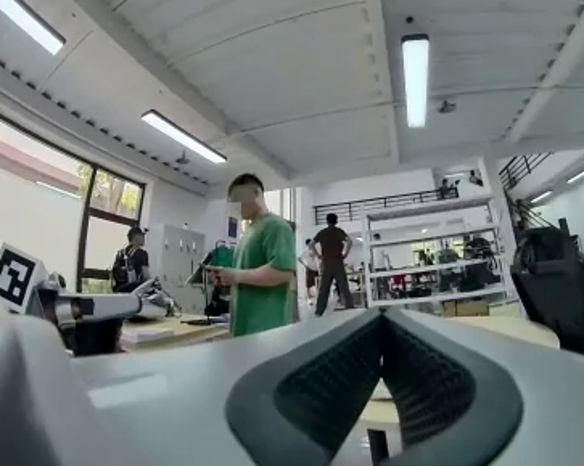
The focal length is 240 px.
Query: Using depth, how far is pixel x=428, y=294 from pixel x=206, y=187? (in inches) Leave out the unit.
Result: 175.7
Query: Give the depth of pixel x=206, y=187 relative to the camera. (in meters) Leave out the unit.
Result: 5.053
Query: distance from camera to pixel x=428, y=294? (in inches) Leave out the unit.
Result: 110.9
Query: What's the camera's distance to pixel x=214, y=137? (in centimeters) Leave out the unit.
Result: 327.4
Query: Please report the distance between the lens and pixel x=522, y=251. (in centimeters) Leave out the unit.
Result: 59.7
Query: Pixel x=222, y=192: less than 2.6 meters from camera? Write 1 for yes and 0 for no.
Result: 0
